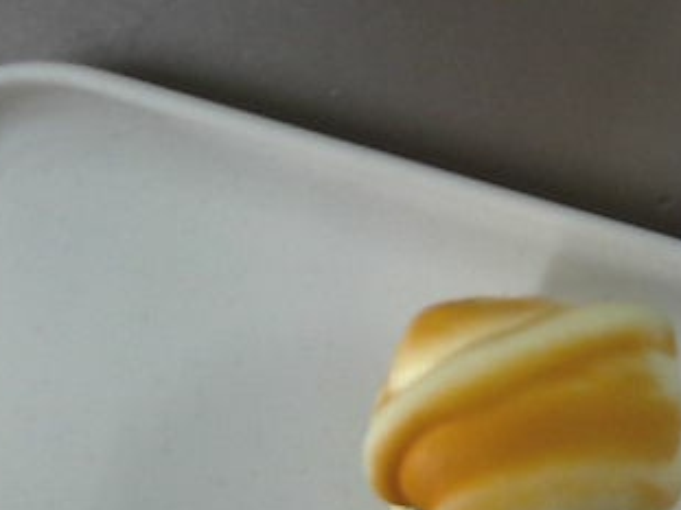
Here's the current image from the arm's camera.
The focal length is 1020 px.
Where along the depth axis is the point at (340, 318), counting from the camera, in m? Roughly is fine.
0.18 metres
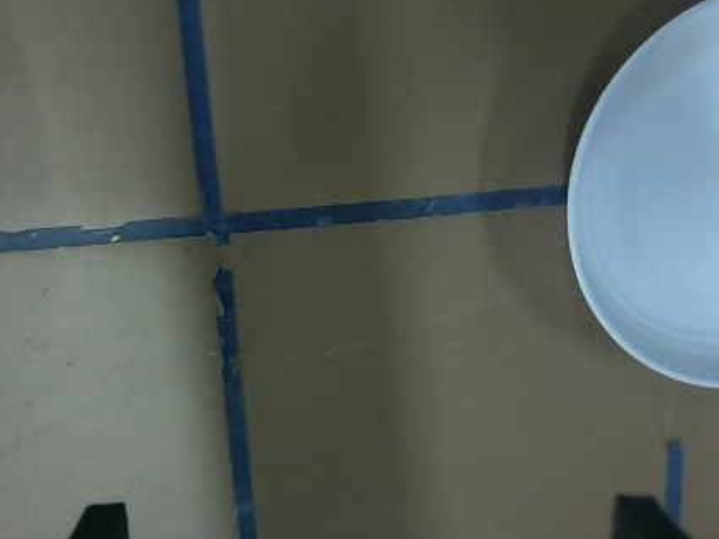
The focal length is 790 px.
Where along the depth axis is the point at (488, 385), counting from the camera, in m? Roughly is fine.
0.43 metres
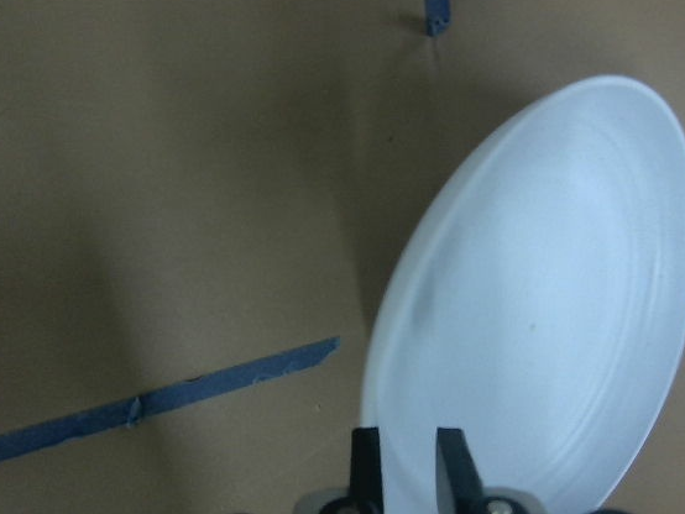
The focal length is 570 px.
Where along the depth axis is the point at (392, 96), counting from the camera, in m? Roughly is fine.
0.21 metres
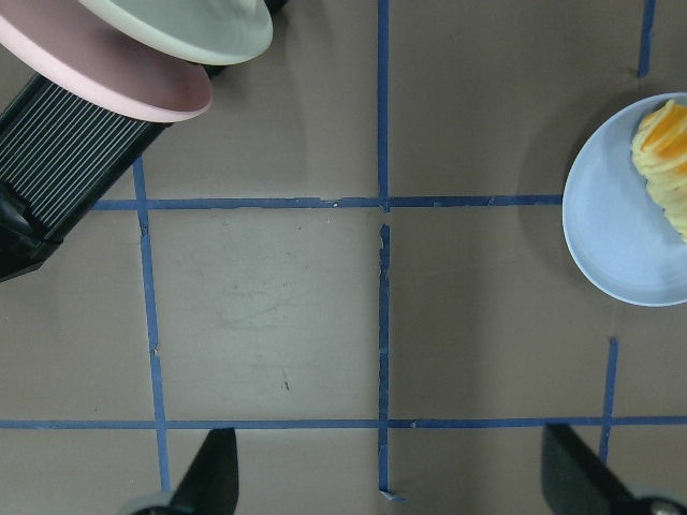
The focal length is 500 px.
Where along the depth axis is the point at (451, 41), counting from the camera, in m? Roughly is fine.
0.46 metres
